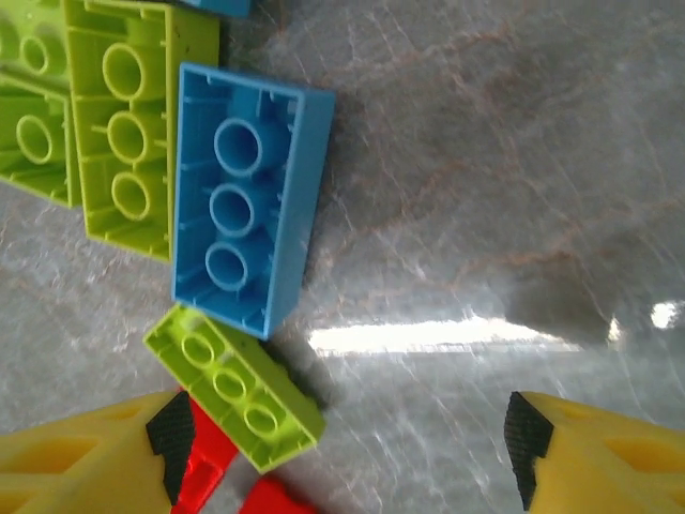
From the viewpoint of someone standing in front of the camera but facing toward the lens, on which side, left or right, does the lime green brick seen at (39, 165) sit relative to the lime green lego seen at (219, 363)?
right

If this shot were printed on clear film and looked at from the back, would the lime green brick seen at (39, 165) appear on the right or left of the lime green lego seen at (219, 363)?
right

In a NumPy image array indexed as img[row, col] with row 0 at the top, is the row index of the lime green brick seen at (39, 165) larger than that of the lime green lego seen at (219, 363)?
no

